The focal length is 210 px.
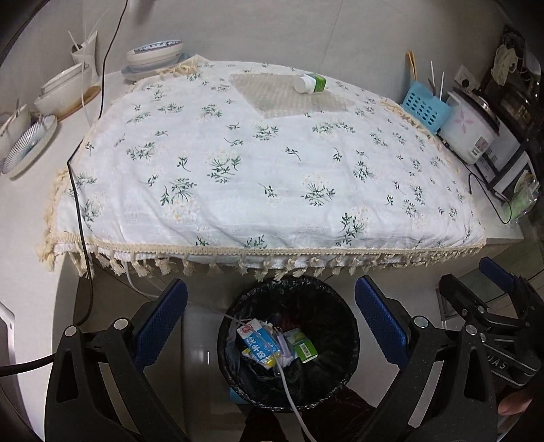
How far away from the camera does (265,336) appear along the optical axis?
0.482m

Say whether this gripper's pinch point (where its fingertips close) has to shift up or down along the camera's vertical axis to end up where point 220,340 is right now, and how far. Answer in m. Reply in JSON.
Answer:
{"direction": "down", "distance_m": 0.169}

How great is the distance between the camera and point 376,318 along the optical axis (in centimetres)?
8.2

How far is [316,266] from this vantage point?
0.926 ft

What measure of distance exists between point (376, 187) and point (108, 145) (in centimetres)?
39.5

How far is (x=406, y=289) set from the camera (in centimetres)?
103.2

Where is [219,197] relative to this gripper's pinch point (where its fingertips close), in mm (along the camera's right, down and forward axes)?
(-52, -62, 81)

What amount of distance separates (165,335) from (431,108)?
0.767m

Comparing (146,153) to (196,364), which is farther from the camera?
(196,364)

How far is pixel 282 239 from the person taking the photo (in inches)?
8.46

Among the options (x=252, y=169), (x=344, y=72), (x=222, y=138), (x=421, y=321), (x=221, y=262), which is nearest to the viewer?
(x=421, y=321)

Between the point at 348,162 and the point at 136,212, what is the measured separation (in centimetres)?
28.2

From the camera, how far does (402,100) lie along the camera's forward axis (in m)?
0.553

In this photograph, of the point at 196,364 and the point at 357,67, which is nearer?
the point at 357,67

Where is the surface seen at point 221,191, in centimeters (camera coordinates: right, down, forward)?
(-5.1, -3.4, 21.7)

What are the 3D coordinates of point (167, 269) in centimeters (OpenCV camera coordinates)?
(-11.2, 5.1, 20.6)

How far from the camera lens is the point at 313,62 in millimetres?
477

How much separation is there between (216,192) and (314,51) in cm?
55.5

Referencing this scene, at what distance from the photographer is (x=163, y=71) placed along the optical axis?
330mm

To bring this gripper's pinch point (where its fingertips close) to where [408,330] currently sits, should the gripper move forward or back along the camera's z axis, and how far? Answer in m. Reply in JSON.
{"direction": "back", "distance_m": 0.069}

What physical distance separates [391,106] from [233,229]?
0.630 metres

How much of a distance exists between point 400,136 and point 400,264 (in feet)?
0.970

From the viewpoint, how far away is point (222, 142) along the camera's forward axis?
25.9 cm

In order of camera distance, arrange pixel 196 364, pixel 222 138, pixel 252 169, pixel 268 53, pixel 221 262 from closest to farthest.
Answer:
pixel 221 262, pixel 252 169, pixel 222 138, pixel 268 53, pixel 196 364

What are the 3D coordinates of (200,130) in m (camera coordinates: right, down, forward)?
(-0.099, -0.134, 0.267)

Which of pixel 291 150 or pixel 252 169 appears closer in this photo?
pixel 252 169

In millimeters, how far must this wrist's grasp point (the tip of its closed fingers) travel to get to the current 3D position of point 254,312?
349
